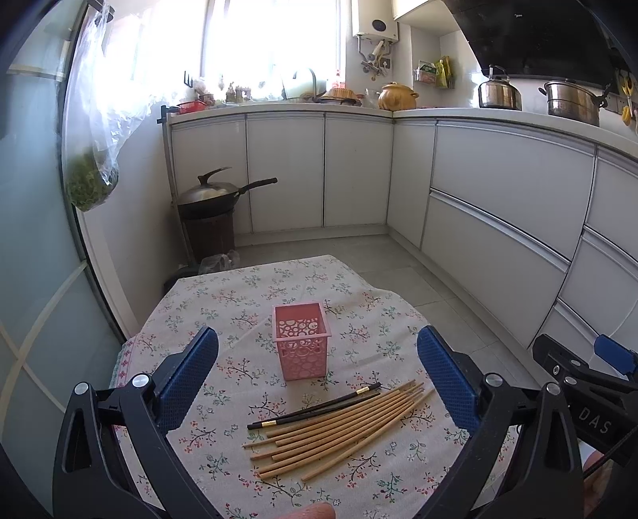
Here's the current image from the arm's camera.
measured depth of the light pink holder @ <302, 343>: 12.3 inches
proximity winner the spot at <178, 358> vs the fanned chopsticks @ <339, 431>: the spot at <178, 358>
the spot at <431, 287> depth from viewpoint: 40.6 inches
